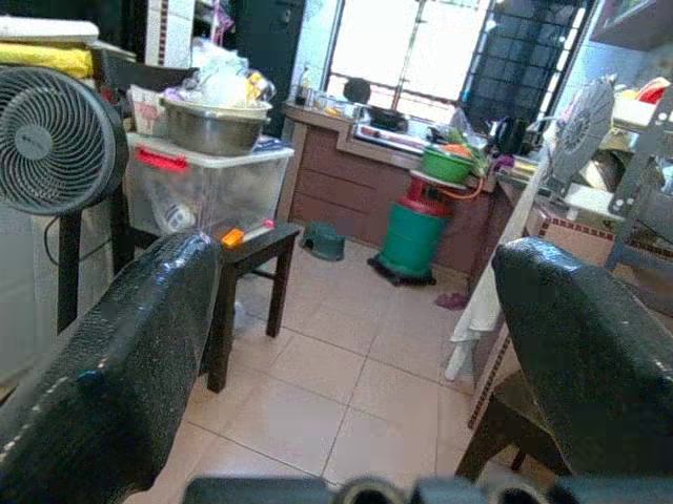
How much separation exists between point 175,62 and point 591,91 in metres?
1.197

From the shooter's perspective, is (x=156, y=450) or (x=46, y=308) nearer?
(x=156, y=450)

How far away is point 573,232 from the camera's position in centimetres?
108.7

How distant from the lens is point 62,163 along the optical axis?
764 millimetres

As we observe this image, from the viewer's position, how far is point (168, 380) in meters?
0.071

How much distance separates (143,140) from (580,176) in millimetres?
1103

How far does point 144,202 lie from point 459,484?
3.906ft

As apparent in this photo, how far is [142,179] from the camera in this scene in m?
1.095

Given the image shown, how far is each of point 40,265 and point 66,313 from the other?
0.766 ft

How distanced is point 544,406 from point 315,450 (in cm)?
120.2

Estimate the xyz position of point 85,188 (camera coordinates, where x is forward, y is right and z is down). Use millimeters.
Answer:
(771, -450, -104)

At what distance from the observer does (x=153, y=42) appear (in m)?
1.280

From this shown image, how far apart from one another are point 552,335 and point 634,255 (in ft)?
3.636

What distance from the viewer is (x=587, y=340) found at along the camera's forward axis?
70 millimetres

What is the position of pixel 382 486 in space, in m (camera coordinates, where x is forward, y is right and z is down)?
(0.061, 0.006, 0.034)

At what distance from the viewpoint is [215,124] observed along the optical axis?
1041 millimetres

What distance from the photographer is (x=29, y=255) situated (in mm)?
1069

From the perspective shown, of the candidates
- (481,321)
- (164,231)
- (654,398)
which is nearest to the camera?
(654,398)

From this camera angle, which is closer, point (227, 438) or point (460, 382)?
point (227, 438)

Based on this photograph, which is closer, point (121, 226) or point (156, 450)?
point (156, 450)

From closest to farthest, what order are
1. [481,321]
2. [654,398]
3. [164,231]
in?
[654,398] < [164,231] < [481,321]

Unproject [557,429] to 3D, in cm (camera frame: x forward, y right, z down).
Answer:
(8.2, 4.2, 3.5)

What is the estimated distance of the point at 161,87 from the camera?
1.271m
